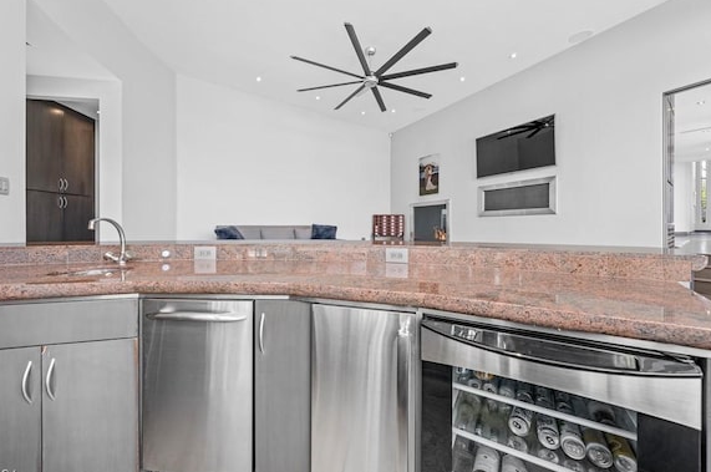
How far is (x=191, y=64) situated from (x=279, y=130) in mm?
1656

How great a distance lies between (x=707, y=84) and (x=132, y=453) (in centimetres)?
438

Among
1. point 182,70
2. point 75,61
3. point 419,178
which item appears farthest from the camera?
point 419,178

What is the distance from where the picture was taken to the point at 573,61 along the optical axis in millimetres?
3687

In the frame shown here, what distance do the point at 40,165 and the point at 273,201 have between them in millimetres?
3030

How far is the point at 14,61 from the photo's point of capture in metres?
2.00

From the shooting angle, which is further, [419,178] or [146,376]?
[419,178]

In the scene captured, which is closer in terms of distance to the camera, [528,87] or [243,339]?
[243,339]

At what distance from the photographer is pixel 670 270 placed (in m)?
1.10

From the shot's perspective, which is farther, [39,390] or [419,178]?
[419,178]

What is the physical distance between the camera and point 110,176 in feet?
11.3

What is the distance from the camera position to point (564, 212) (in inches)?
150

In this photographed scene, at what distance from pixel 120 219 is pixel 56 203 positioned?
0.66m

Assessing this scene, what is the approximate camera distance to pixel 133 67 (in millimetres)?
3760

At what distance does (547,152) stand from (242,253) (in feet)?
12.3

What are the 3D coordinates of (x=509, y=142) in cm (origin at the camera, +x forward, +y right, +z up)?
(437, 197, 120)

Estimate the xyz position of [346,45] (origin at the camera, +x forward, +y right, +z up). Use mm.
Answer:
(3687, -101, 2115)

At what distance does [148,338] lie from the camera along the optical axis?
105cm

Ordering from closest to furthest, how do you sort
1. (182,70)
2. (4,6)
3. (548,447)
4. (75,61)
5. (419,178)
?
(548,447)
(4,6)
(75,61)
(182,70)
(419,178)

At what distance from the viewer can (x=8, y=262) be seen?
141 centimetres

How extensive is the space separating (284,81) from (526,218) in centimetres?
376

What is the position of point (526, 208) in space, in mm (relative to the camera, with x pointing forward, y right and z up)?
(4234, 2101, 345)

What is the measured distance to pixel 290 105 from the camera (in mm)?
5812
